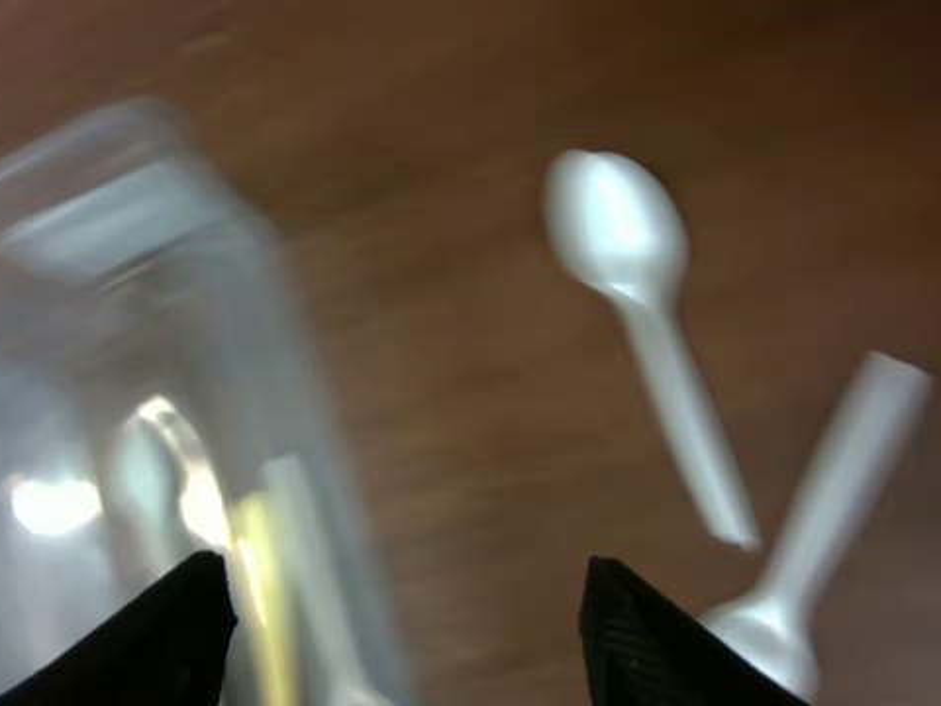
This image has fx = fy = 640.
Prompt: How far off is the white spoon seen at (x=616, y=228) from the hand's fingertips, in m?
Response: 0.214 m, roughly.

